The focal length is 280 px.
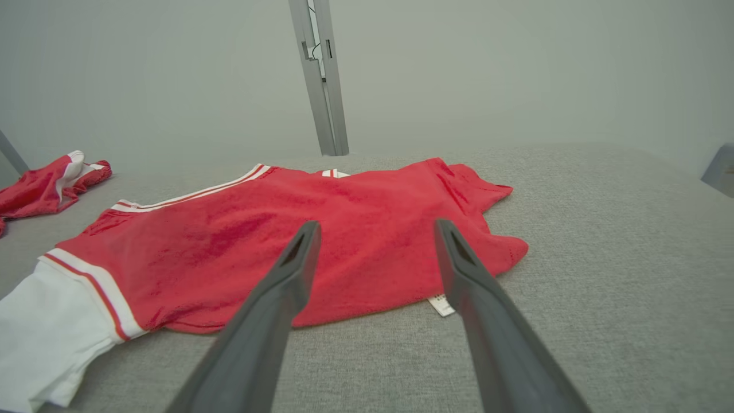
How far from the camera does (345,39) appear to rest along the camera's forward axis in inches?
23.42

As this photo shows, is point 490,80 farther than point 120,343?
Yes

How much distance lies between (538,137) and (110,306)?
803 millimetres

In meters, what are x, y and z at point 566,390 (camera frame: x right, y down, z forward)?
(0.038, 0.035, 0.052)

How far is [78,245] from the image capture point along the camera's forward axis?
0.831 feet

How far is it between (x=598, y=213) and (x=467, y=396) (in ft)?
0.721

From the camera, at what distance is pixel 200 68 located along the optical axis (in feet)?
2.132

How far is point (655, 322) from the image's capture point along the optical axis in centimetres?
17.4

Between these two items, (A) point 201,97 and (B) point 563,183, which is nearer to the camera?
(B) point 563,183

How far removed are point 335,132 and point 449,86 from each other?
289mm

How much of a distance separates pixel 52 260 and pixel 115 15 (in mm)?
657

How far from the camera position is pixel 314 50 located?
2.008 ft

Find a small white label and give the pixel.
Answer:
(441, 304)

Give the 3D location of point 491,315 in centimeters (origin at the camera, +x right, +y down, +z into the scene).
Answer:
(3.0, 2.7, 6.8)

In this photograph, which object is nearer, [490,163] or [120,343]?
[120,343]

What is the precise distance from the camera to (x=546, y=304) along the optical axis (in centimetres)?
19.1

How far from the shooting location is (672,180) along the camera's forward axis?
0.311 m

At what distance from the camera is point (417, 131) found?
2.271 ft
